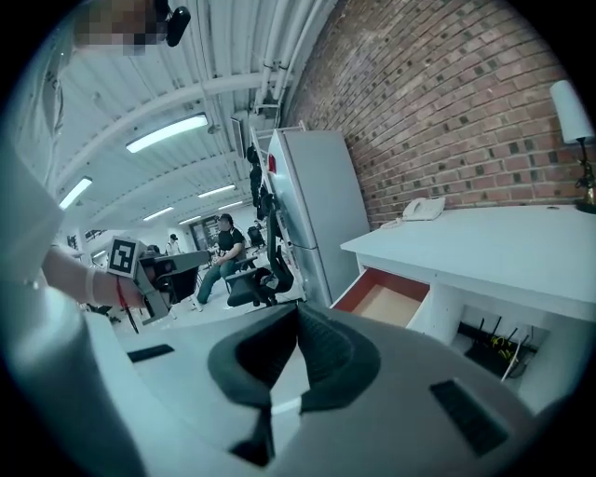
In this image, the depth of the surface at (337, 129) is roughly 1.0 m.
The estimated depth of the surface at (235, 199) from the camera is 4.2 m.
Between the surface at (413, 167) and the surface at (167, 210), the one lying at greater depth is the surface at (167, 210).
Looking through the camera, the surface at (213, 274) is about 2.0 m away.
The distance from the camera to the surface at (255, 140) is 1.2 m.
